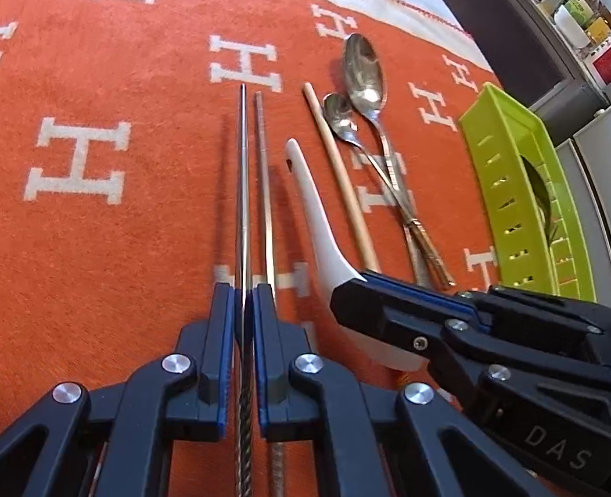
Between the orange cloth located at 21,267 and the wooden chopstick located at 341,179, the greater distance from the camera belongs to the wooden chopstick.
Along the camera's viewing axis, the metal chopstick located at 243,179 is 6.3 inches out.
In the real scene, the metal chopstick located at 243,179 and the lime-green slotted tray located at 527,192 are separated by 8.2 inches, point to point.
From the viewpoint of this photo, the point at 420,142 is 9.9 inches away.
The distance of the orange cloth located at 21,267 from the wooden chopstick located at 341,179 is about 6.5 inches.
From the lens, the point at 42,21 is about 5.4 inches away.
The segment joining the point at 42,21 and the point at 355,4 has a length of 11.1 inches.
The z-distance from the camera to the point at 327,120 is 8.1 inches.
